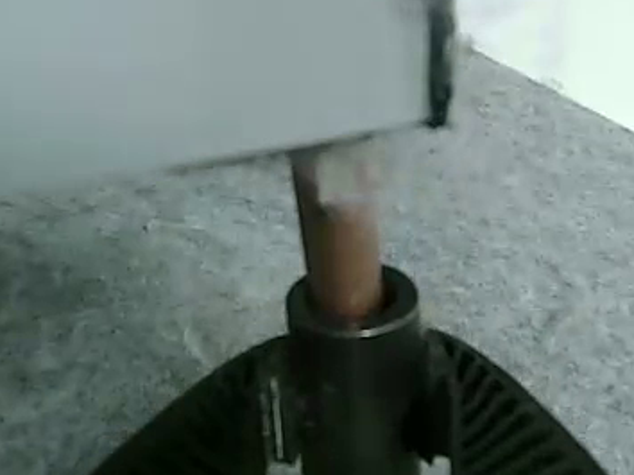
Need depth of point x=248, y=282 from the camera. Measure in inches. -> ~11.5 inches
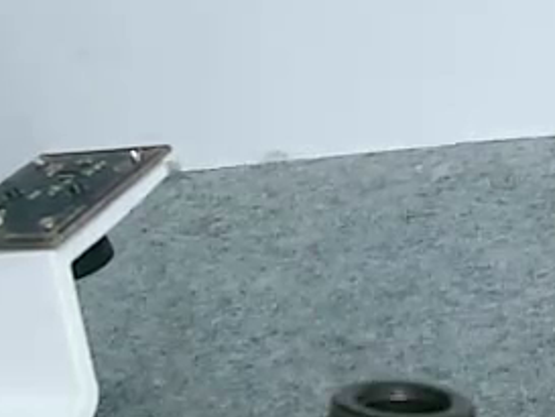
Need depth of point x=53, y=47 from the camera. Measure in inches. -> ~19.4 inches
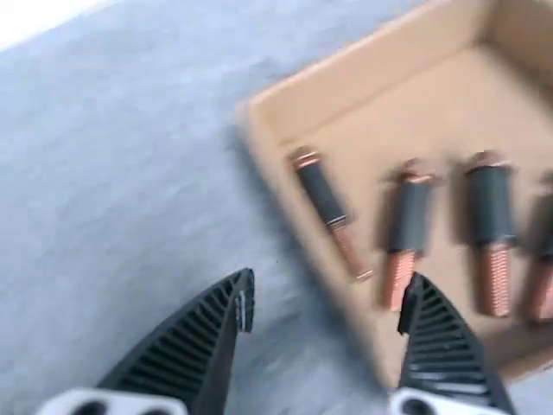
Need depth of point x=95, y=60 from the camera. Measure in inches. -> ~11.7 inches
